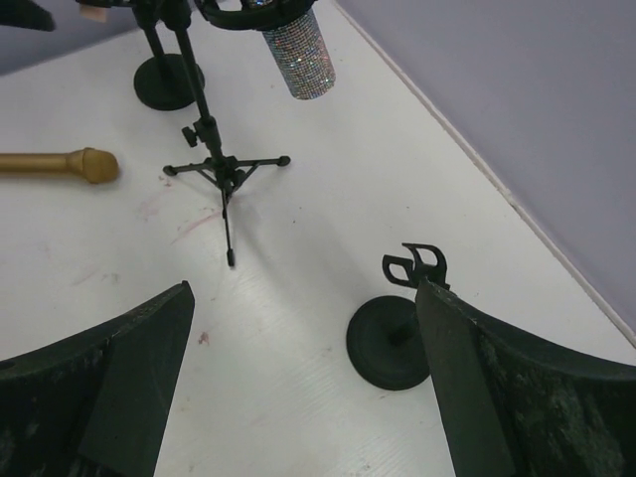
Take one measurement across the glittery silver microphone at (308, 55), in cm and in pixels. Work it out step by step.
True span ≈ 3.6 cm
Opposite edges: (279, 69), (325, 48)
Span in the image = √((325 − 279)² + (69 − 48)²) = 51 px
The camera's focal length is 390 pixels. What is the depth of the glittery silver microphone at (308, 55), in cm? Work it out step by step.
Depth = focal length × true span / span in the image = 390 × 3.6 / 51 = 27.5 cm
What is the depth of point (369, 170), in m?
0.590
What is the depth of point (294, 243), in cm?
53.6
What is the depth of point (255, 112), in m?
0.619
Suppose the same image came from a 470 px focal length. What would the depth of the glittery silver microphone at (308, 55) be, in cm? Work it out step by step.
Depth = focal length × true span / span in the image = 470 × 3.6 / 51 = 33.2 cm
